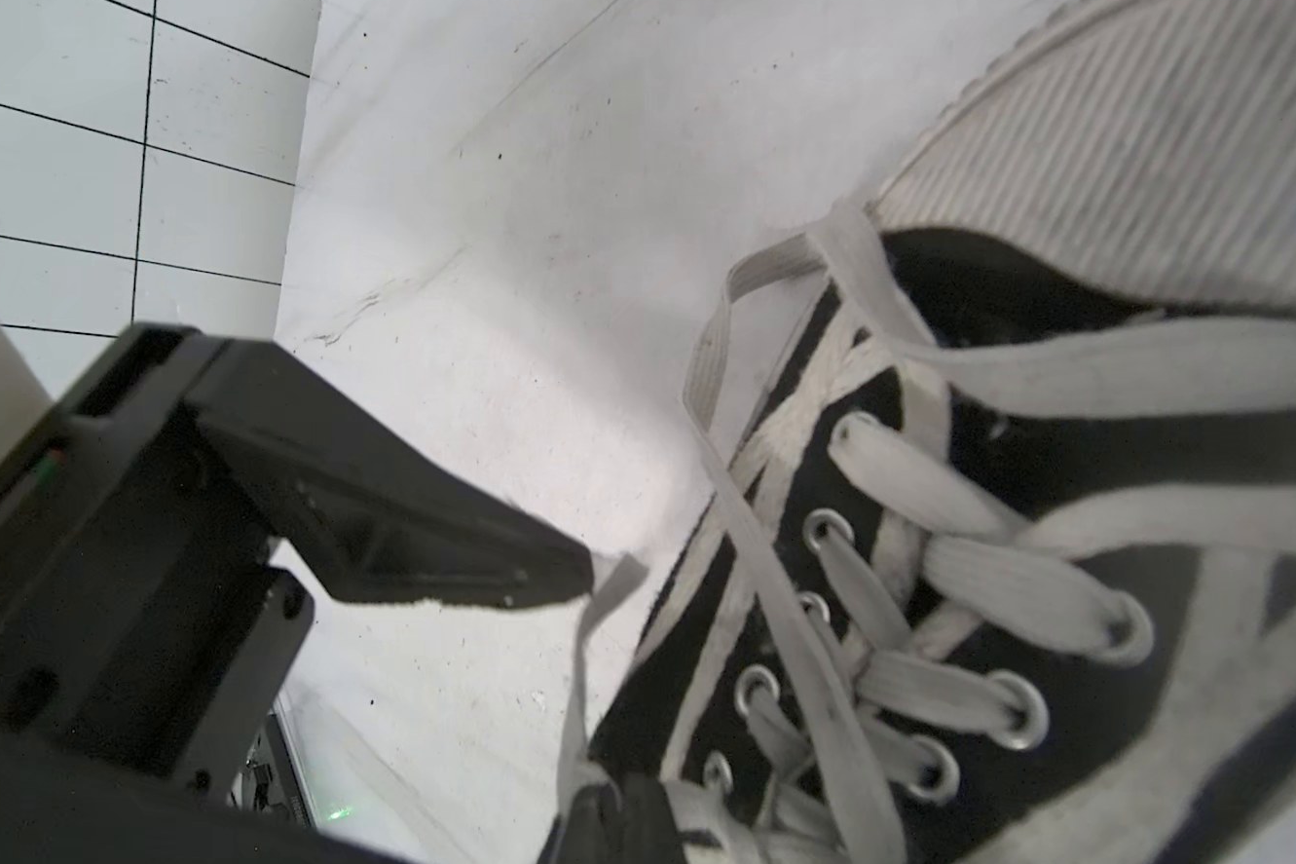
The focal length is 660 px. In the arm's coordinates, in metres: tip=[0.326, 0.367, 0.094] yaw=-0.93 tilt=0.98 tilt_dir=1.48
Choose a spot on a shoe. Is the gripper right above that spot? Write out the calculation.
Shoe: at (1146, 471)
Going straight down, the gripper lands at: (702, 788)
Offset right in the picture ≈ 0.059 m
Offset up in the picture ≈ 0.046 m
Picture right, in the arm's axes = (cos(yaw), sin(yaw)) = (cos(-0.93), sin(-0.93)) = (0.598, -0.802)
Picture up, in the arm's axes = (-sin(yaw), cos(yaw)) = (0.802, 0.598)
Move = offset right × picture right + offset up × picture up = 0.059 × (0.598, -0.802) + 0.046 × (0.802, 0.598) = (0.072, -0.020) m
Goal = tip + move = (0.326, 0.367) + (0.072, -0.020) = (0.398, 0.347) m
Length of the move = √(0.072² + (-0.020)²) = 0.075 m
Lined up (within 0.02 m)? 0.075 ≥ 0.02, so no
